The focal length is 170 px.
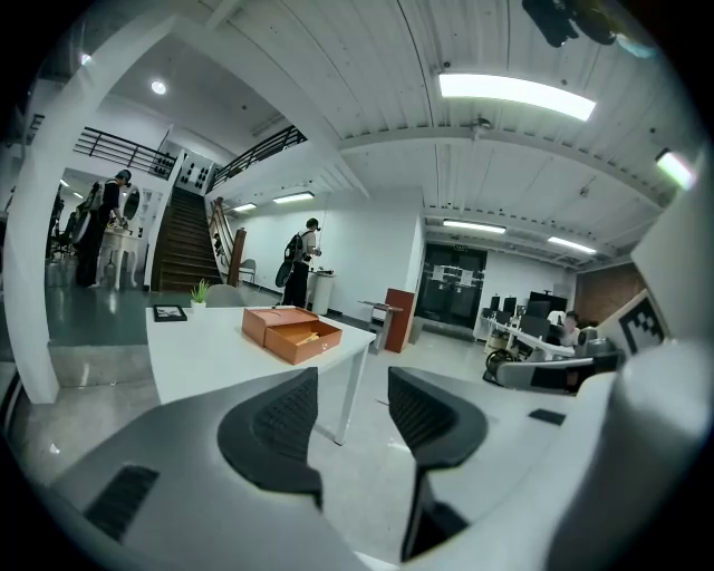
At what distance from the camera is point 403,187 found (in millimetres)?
2946

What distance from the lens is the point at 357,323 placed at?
3.059 meters

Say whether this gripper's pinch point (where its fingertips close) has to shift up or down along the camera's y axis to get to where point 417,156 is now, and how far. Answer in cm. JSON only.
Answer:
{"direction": "up", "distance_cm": 194.0}

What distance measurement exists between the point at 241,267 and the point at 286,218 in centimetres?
189.7

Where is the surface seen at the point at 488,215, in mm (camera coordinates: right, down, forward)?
(2771, -1494, 2887)

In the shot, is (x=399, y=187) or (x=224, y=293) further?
(x=399, y=187)

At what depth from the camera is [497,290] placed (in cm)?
407.8

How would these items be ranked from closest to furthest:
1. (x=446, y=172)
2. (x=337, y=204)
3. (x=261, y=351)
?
1. (x=261, y=351)
2. (x=446, y=172)
3. (x=337, y=204)

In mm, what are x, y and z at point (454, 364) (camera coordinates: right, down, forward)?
(1645, 1312, 2465)

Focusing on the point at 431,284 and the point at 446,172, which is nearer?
the point at 446,172

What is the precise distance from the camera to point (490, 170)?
1757 mm

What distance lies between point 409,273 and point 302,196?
2667 mm

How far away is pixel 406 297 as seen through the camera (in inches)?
106.73

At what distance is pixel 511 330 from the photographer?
2.087 m

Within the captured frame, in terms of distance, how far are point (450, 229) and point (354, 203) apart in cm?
267.1

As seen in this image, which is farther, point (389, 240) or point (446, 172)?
point (389, 240)

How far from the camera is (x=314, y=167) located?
100.00 inches

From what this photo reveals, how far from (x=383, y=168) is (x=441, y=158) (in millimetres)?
969

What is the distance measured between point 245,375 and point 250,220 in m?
6.141

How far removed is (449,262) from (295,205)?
4725 millimetres

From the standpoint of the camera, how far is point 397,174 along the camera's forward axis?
2569mm

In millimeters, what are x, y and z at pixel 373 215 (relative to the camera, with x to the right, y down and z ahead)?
(321, -1385, 3154)

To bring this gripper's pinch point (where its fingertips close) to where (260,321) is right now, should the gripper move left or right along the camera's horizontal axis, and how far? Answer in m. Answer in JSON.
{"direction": "left", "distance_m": 0.290}

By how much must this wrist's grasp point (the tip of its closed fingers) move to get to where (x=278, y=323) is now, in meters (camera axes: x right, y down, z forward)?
(-0.251, 0.064, 0.381)

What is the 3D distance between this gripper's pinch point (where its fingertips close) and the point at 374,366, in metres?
2.211

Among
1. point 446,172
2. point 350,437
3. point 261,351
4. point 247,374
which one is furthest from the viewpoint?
point 446,172

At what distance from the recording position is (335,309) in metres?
3.317
